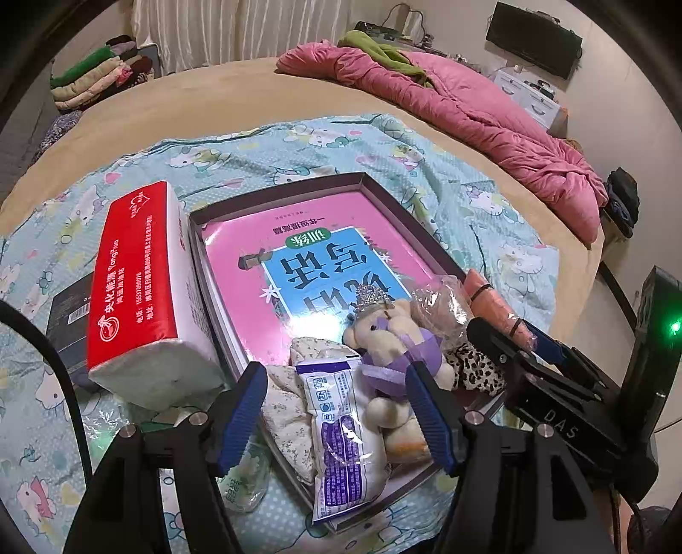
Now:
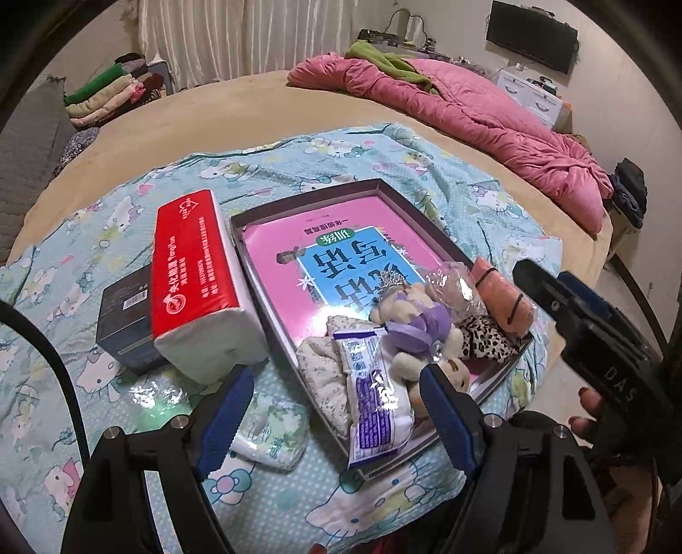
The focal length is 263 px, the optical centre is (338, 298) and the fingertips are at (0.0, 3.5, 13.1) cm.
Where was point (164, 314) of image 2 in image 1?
[97, 340]
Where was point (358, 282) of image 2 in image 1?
[332, 295]
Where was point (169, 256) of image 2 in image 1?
[110, 265]
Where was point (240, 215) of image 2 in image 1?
[202, 210]
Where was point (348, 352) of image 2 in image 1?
[313, 390]
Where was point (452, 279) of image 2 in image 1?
[443, 298]
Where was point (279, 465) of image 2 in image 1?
[237, 509]
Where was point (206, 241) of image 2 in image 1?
[149, 248]
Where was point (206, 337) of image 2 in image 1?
[142, 369]
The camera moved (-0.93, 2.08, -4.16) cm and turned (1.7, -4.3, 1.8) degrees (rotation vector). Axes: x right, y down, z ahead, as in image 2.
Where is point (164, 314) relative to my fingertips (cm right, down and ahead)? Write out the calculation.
Match in image 1: (97, 340)
Lens distortion: too large to triangulate
Depth ≈ 15.2 cm
Right of the camera ≈ -12.0 cm
Down from the camera ≈ 1.1 cm
Offset = (right, down, depth) - fingertips = (-12.0, 1.1, 15.2) - (0.0, 3.5, 13.1) = (-12.0, -2.4, 2.1) cm
Would closing now pinch that exact spot? no
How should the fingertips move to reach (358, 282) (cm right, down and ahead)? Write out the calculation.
Match in image 1: (332, 295)
Lens distortion: small
With the camera's turn undone = (332, 295) rotated by (-1.7, 4.3, -1.8) degrees = (352, 303)
Shift in y = 303 - 282 = 21 px
Pixels from centre = 303 - 298 = 5 px
Depth = (focal length × move down - pixels from centre × move ahead) / shift = (263 × 2.08 - 5 × (-4.16)) / 21 = (547.04 - (-20.8)) / 21 = 567.84 / 21 = 27.0 cm
Right of the camera = (x - centre x) × depth / focal length = (358 - 338) × 27.0 / 263 = 2.1 cm
Down from the camera = (y - centre y) × depth / focal length = (282 - 298) × 27.0 / 263 = -1.6 cm
Offset = (right, down, depth) - fingertips = (2.1, -1.6, 27.0) - (0.0, 3.5, 13.1) = (2.1, -5.1, 13.9) cm
Would closing now pinch that exact spot? no
